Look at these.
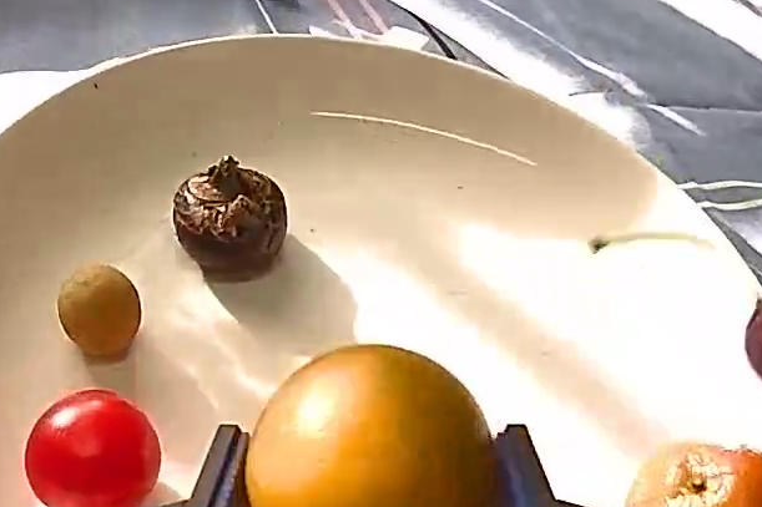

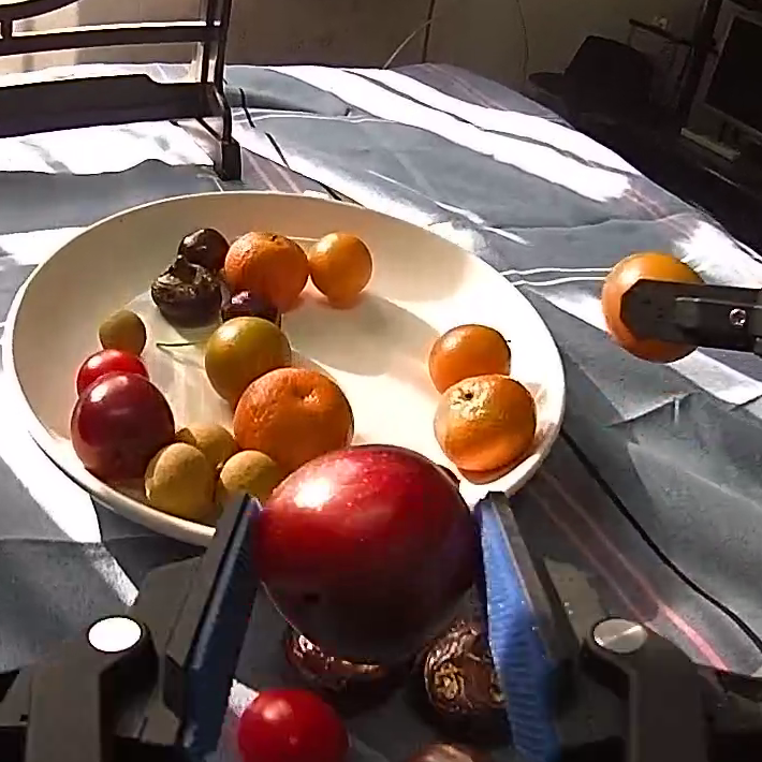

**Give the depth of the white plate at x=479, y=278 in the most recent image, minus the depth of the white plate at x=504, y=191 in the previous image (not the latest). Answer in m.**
0.090 metres

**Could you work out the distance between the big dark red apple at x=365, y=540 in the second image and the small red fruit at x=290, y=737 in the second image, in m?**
0.092 metres

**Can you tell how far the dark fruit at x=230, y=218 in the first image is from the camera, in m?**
0.216 metres

